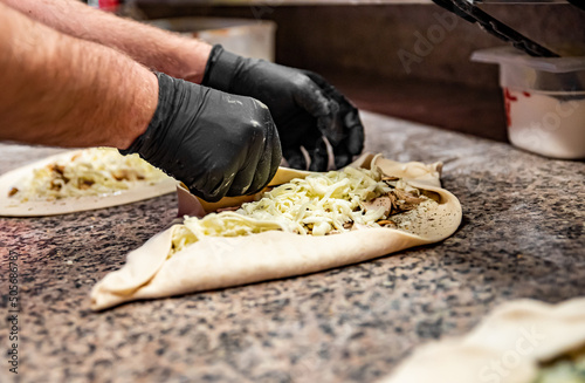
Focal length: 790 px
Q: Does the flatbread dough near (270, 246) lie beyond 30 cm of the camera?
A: Yes.
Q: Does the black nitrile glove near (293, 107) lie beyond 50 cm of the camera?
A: Yes.
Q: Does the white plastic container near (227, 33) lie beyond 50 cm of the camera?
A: Yes.
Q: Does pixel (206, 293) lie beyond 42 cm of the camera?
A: Yes.
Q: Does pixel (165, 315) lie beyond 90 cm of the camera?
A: No.
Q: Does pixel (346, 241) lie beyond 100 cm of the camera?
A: No.
